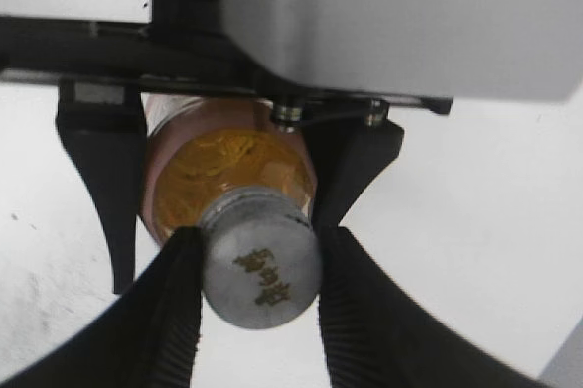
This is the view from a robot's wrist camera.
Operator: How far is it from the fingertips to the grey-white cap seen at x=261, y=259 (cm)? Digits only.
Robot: 1.3
